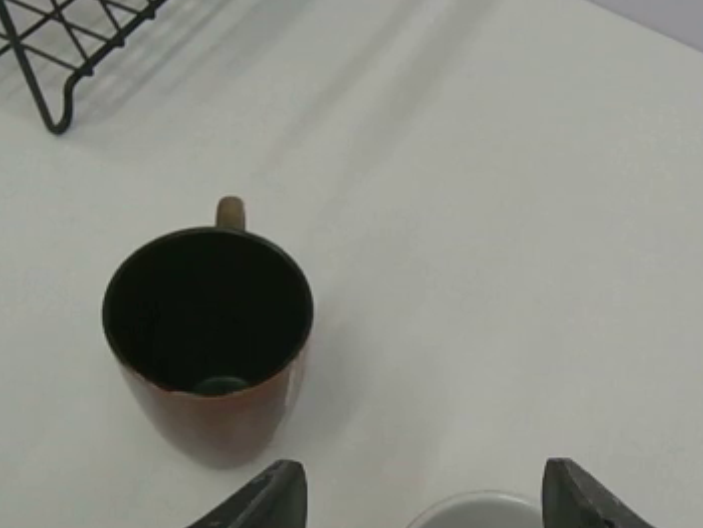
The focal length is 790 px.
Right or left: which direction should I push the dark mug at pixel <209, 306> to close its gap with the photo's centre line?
right

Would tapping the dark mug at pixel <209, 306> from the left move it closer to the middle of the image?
yes

